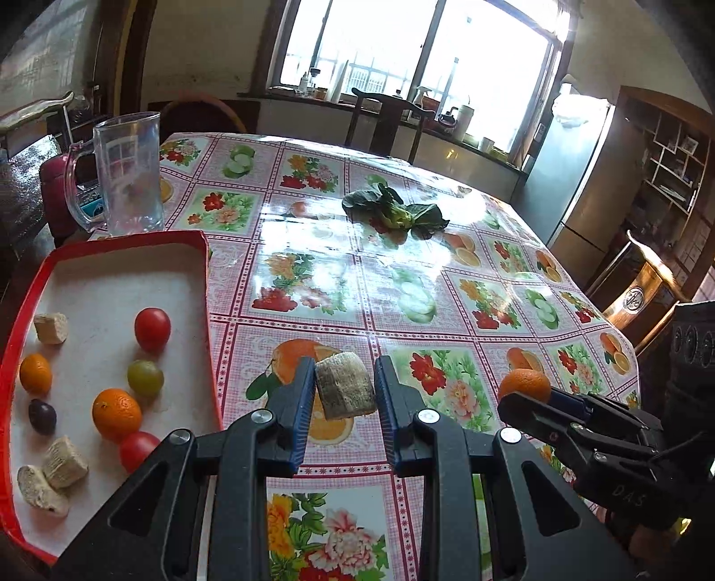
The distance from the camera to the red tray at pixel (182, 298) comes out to 21.9 centimetres.
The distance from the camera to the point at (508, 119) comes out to 135.3 centimetres.
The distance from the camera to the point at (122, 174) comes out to 19.6 centimetres.
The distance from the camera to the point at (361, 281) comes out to 30.1 centimetres.
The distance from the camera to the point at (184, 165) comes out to 34.9 centimetres.
